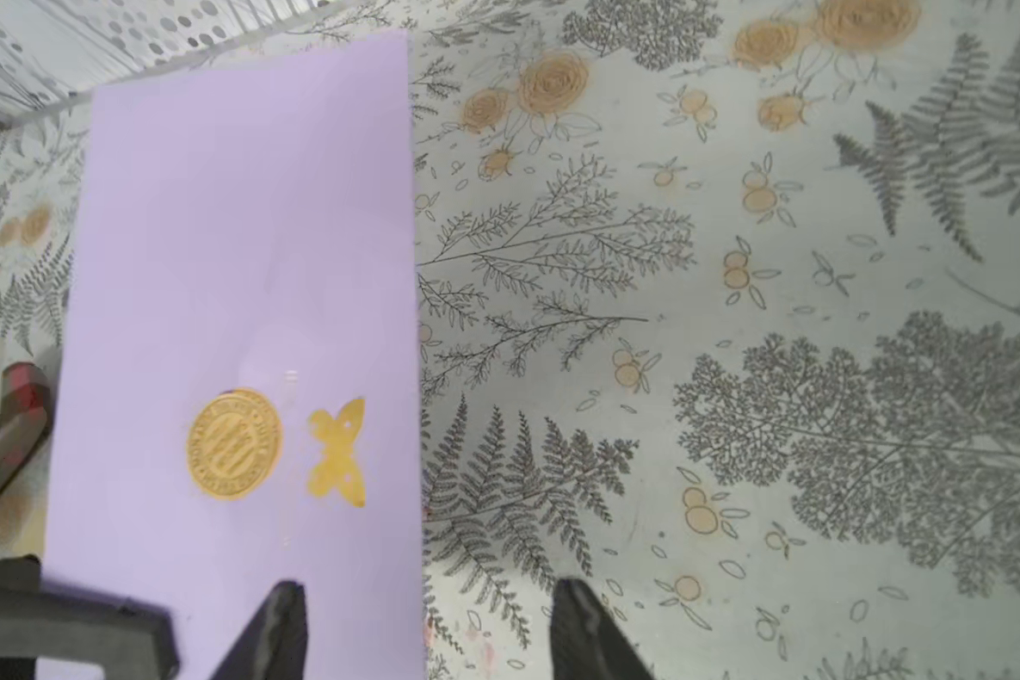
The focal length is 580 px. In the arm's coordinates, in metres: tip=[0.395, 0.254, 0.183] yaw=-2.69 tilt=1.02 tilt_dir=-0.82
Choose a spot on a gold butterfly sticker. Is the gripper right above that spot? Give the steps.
Gold butterfly sticker: at (336, 448)
Going straight down, the gripper lands at: (614, 611)
Error right in the image ≈ -0.038 m
Error up in the image ≈ 0.034 m
Image right, in the arm's axes = (cos(yaw), sin(yaw)) = (cos(-2.69), sin(-2.69)) = (-0.900, -0.436)
Image up, in the arm's axes = (-sin(yaw), cos(yaw)) = (0.436, -0.900)
Move = error right * image right + error up * image up = -0.038 * (-0.900, -0.436) + 0.034 * (0.436, -0.900) = (0.049, -0.014) m
Target = tip + move = (0.395, 0.254) + (0.049, -0.014) = (0.444, 0.240) m
Distance to move = sqrt(0.049^2 + (-0.014)^2) = 0.051 m
Lined up (within 0.02 m)? 0.051 >= 0.02, so no
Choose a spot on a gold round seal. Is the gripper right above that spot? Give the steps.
Gold round seal: at (232, 442)
Going straight down, the gripper lands at: (614, 611)
Error right in the image ≈ -0.068 m
Error up in the image ≈ 0.037 m
Image right, in the arm's axes = (cos(yaw), sin(yaw)) = (cos(-2.69), sin(-2.69)) = (-0.900, -0.436)
Image up, in the arm's axes = (-sin(yaw), cos(yaw)) = (0.436, -0.900)
Move = error right * image right + error up * image up = -0.068 * (-0.900, -0.436) + 0.037 * (0.436, -0.900) = (0.077, -0.004) m
Target = tip + move = (0.395, 0.254) + (0.077, -0.004) = (0.472, 0.250) m
Distance to move = sqrt(0.077^2 + (-0.004)^2) = 0.077 m
Lined up (within 0.02 m)? 0.077 >= 0.02, so no
